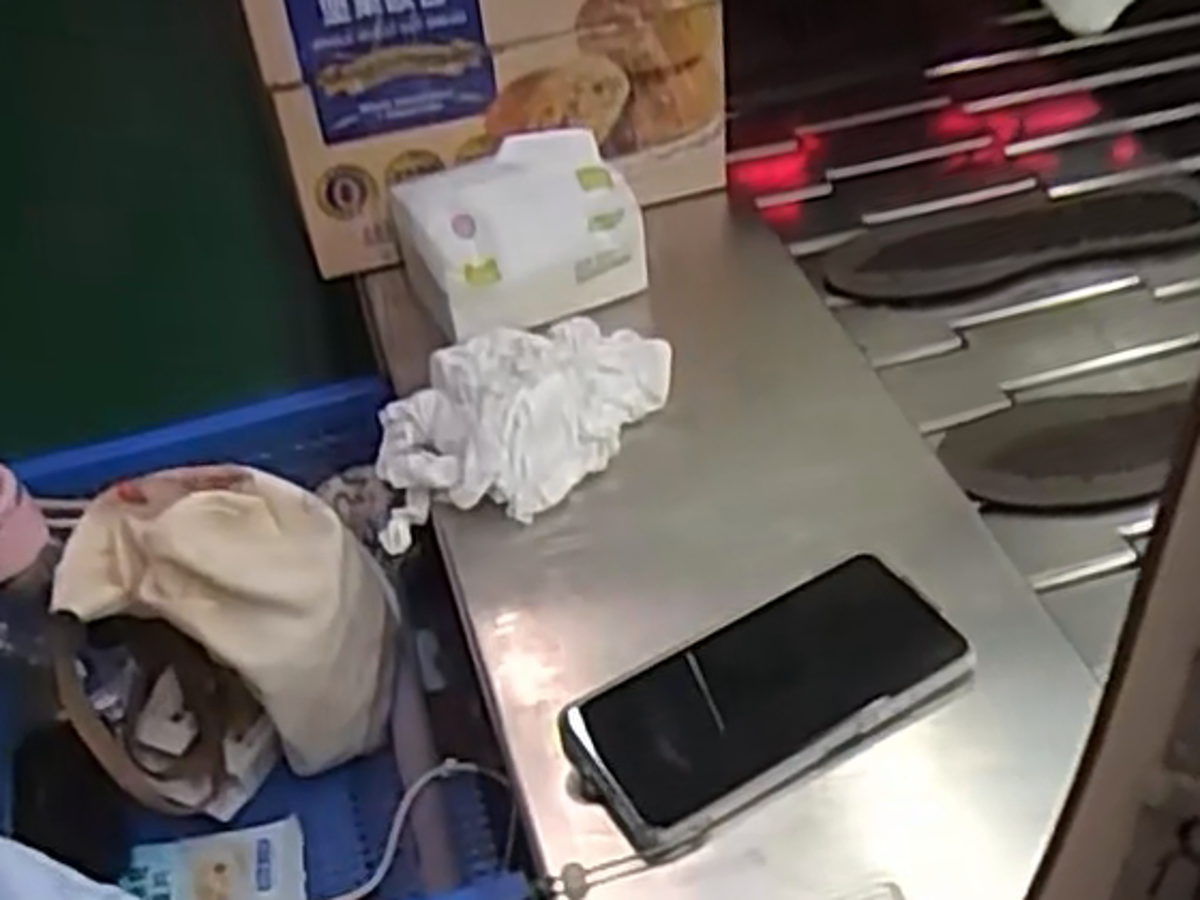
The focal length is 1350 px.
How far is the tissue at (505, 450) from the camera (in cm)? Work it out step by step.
Edge pixels: (376, 462), (670, 390)
Real size parallel to the image plane ~ 15.5 cm
Size in the image = sqrt((670 - 376)**2 + (462 - 390)**2) = 303 px
Distance from the camera = focal length * real size / size in the image = 1350 * 15.5 / 303 = 69.1 cm
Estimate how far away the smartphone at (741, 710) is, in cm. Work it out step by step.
Edge pixels: (585, 799), (938, 610)
Real size parallel to the image plane ~ 16.8 cm
Size in the image = sqrt((938 - 585)**2 + (799 - 610)**2) = 400 px
Distance from the camera = focal length * real size / size in the image = 1350 * 16.8 / 400 = 56.7 cm
